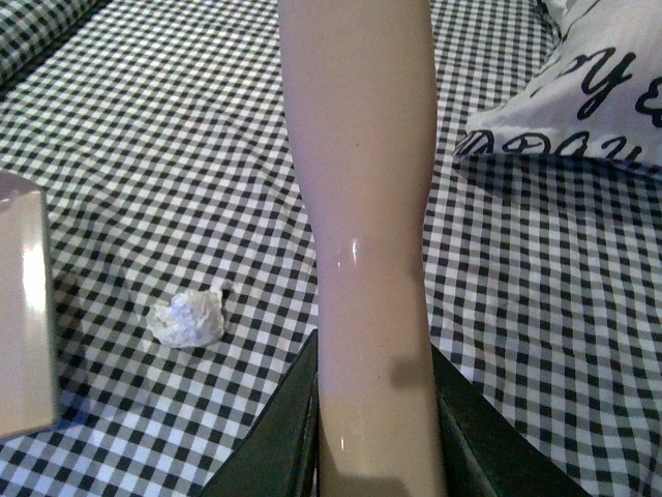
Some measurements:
Where along the depth axis is point (494,334), counting from the camera, in mm? Tell me briefly.
Seen from the camera, point (494,334) lies at a depth of 393 mm.
Where along the depth axis is point (653,292), counting from the camera, in mm? Tell me briefly.
Seen from the camera, point (653,292) lies at a depth of 423 mm.
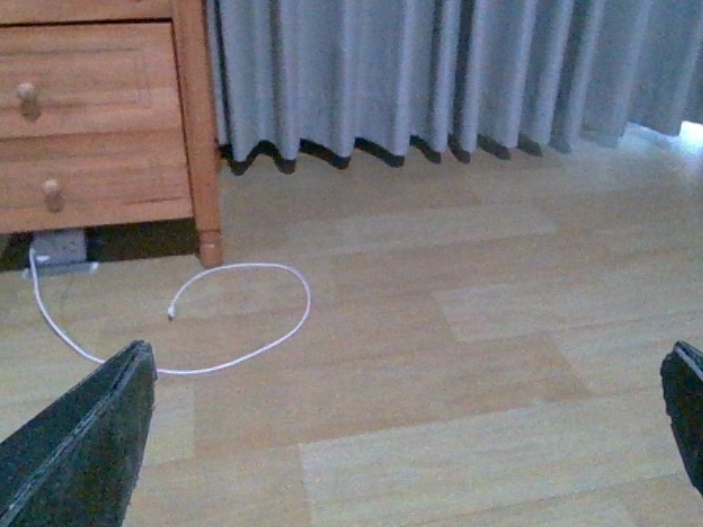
Where along the depth axis is point (60,85), counting from the camera, in mm? Tell me briefly.
Seen from the camera, point (60,85) lies at a depth of 843 mm.
Where along the depth axis is point (391,251), counting from the camera, in mm? Tell me briefly.
Seen from the camera, point (391,251) lies at a depth of 1122 mm.
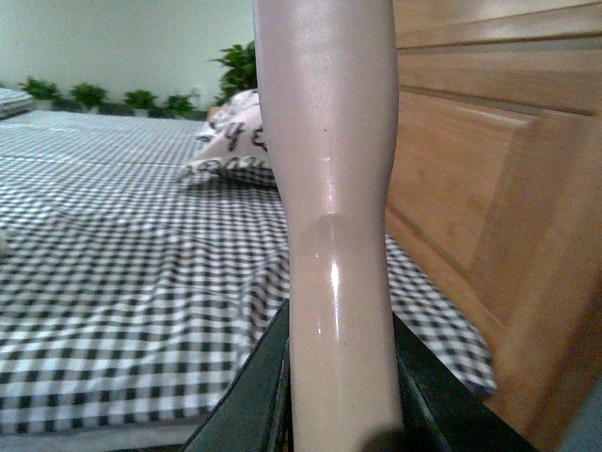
Where along the depth axis is point (296,345), counting from the camera, in mm? Tell me briefly.
Seen from the camera, point (296,345) lies at a depth of 75 mm.
Where along the depth axis is point (134,369), counting from the camera, in mm? Tell me briefly.
Seen from the camera, point (134,369) lies at a depth of 341 mm.
